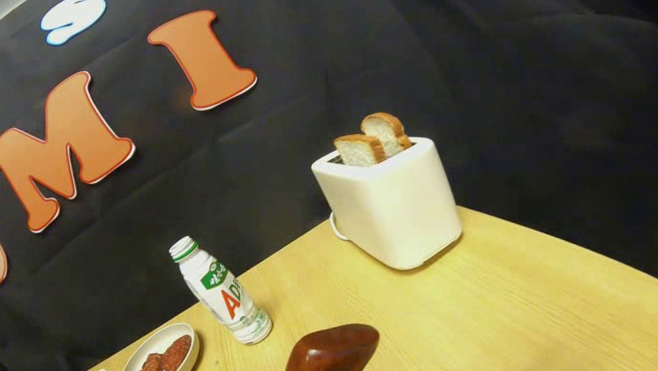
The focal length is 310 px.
Q1. How much distance lies between the plate at pixel (x=157, y=362) and the point at (x=372, y=210), point to point (m)?
A1. Estimated: 0.476 m.

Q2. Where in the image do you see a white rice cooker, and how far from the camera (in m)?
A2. I can't see the white rice cooker here.

Q3. Point to the bottle, then give the depth in m.
A3. (x=221, y=291), 0.341 m

Q4. What's the depth of the point at (x=301, y=276) in this frame (m)?
A4. About 0.495 m from the camera.

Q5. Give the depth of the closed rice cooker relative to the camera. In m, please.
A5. This photo doesn't show any closed rice cooker.

Q6. Does this frame include the table?
A6. yes

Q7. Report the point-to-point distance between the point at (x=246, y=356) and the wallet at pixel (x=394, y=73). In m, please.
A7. I'd need a view that shows the wallet, and this one doesn't.

